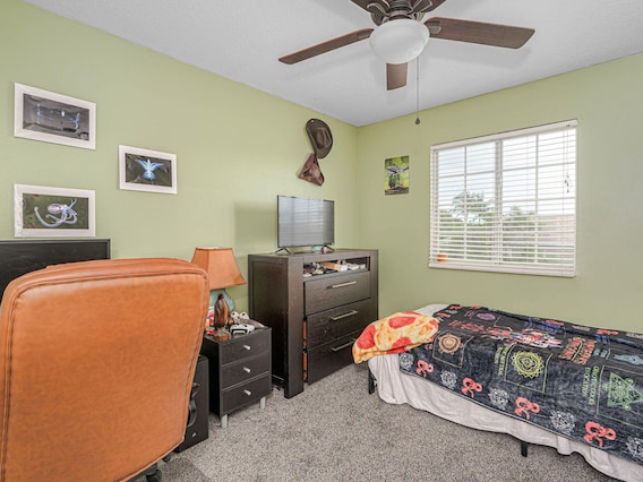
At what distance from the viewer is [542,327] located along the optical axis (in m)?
2.48

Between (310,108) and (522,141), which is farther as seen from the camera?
(310,108)

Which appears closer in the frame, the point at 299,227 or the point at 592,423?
the point at 592,423

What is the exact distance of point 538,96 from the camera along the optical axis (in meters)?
2.89

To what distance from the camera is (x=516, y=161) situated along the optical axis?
3.06m

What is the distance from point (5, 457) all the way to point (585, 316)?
354 centimetres

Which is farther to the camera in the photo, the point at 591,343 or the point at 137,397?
the point at 591,343

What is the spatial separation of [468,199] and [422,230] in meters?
0.57

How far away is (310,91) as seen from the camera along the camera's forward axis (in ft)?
10.4

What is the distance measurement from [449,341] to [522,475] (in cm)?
80

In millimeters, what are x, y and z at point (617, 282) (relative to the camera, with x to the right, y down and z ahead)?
(2363, 330, 2552)

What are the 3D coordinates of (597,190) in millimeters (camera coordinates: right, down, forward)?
(2259, -411, 2626)

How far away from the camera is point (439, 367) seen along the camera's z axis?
226 centimetres

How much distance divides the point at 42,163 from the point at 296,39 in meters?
1.79

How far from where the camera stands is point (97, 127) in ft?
7.35

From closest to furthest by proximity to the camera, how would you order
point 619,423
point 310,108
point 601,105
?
point 619,423
point 601,105
point 310,108

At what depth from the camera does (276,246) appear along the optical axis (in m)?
3.30

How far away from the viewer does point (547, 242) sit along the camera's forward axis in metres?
2.88

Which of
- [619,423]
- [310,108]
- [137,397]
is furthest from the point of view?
[310,108]

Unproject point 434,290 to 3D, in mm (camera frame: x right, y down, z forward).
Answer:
(1241, 542, 3579)

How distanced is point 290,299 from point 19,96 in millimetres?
2095

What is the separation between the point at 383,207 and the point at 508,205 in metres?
1.38

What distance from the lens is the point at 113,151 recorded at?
2.31m
